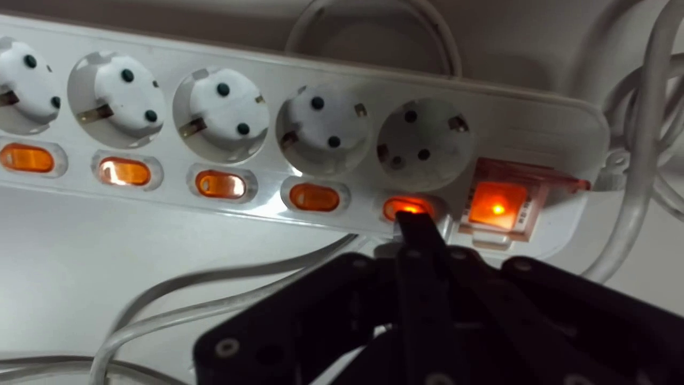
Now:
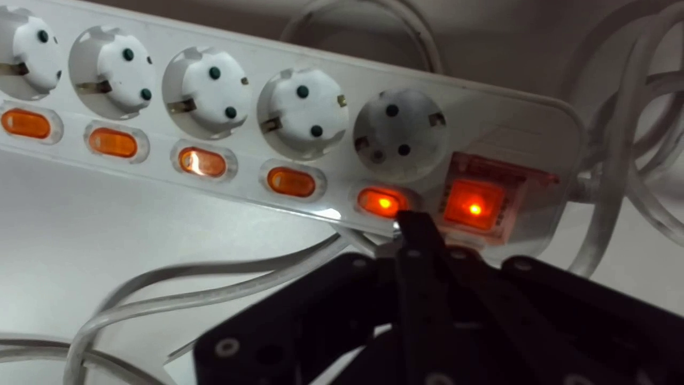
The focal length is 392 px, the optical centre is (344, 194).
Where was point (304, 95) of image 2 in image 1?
[320, 106]
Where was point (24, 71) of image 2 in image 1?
[14, 100]
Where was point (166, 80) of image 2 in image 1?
[176, 104]
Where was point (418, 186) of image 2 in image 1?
[443, 193]
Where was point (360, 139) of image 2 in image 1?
[380, 147]
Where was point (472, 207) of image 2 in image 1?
[495, 208]
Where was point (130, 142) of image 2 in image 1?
[142, 170]
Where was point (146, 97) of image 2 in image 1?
[151, 119]
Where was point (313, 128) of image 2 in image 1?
[330, 139]
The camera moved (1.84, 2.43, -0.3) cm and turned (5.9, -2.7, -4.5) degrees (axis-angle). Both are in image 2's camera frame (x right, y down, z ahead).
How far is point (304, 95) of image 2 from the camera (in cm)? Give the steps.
Match in image 1: (320, 106)
Lens distortion: small
Without the rotation = (320, 106) rotated by (-5.9, 2.7, 4.5) degrees = (344, 147)
Parallax in y = 147 - 95 = 52 px
Pixels from centre = 147 - 194 = -47 px
Depth = (focal length * move down - pixels from centre * move ahead) / parallax = (392 * 2.43 - (-47) * (-0.3)) / 52 = (952.56 - 14.1) / 52 = 938.46 / 52 = 18.0 cm
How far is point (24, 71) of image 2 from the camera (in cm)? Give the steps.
Match in image 1: (14, 100)
Lens distortion: small
Without the rotation = (14, 100) rotated by (-5.9, 2.7, 4.5) degrees = (57, 121)
Parallax in y = 121 - 71 = 50 px
Pixels from centre = 121 - 194 = -73 px
Depth = (focal length * move down - pixels from centre * move ahead) / parallax = (392 * 2.43 - (-73) * (-0.3)) / 50 = (952.56 - 21.9) / 50 = 930.66 / 50 = 18.6 cm
